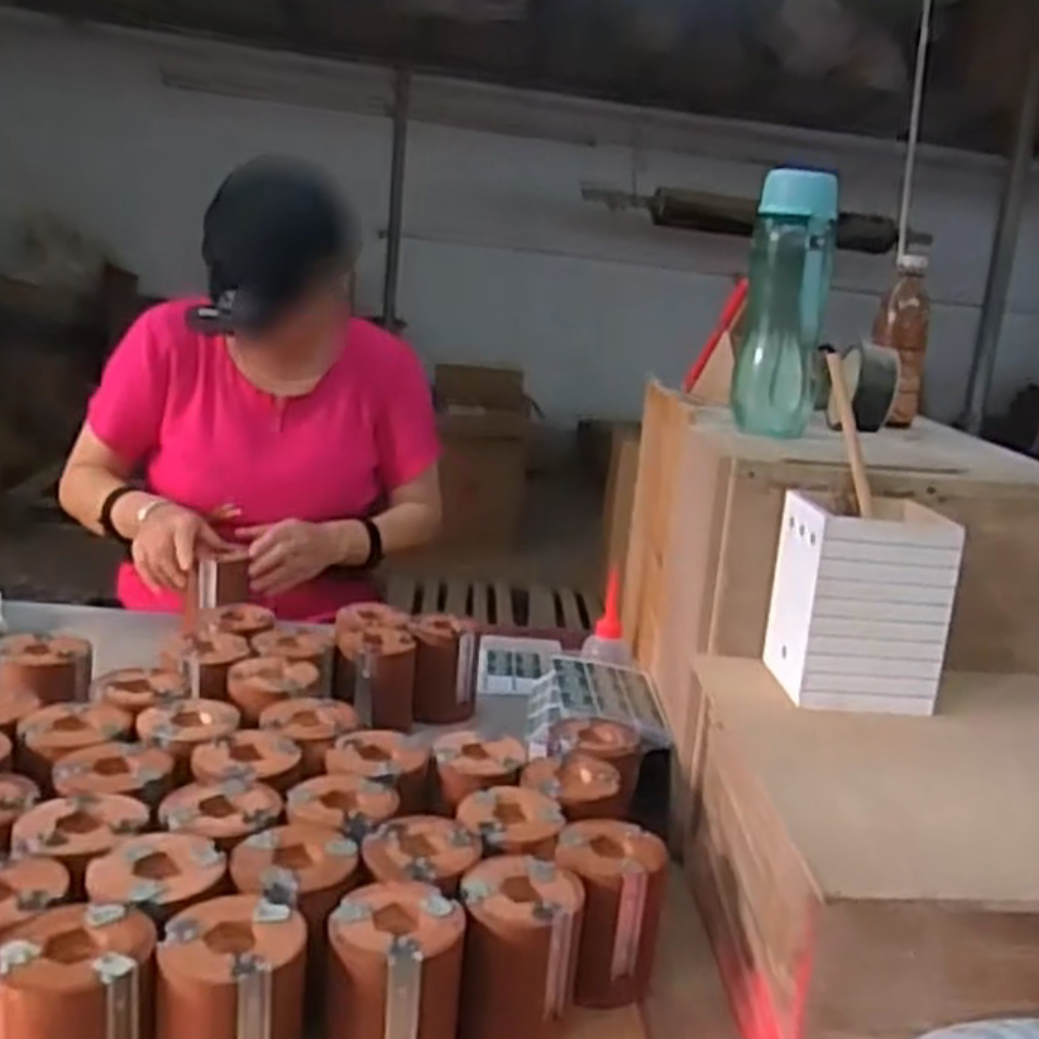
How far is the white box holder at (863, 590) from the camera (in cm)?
82.5
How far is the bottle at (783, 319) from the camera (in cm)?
94.5
